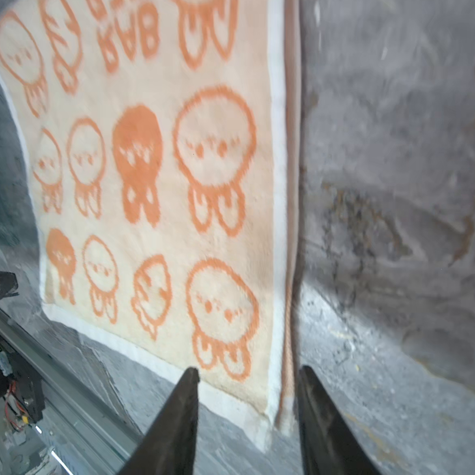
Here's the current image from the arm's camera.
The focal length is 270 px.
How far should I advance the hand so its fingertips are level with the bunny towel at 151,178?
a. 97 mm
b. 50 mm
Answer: a
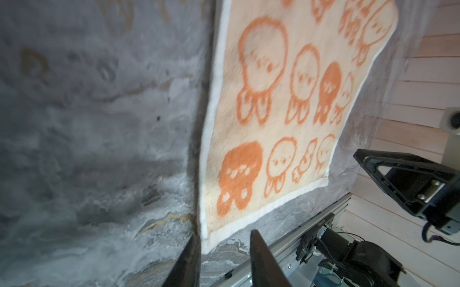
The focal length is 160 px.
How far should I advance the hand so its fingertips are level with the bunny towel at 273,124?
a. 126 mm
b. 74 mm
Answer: b
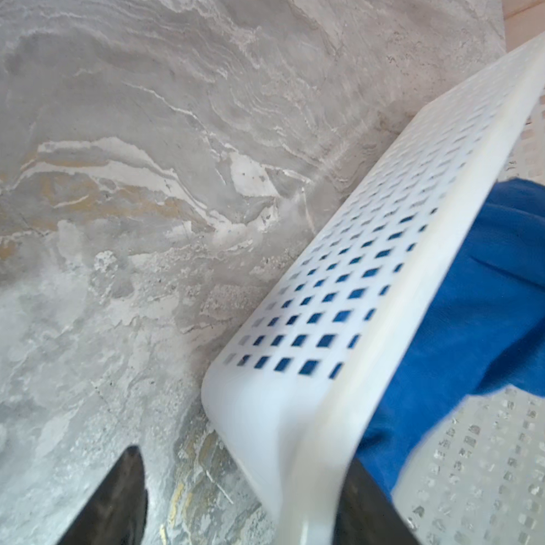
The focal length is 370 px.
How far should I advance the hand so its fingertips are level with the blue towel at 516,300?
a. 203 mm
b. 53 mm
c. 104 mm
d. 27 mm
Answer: c
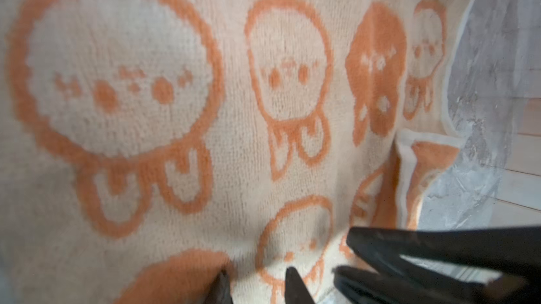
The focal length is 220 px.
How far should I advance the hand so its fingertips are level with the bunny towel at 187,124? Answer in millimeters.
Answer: 5 mm
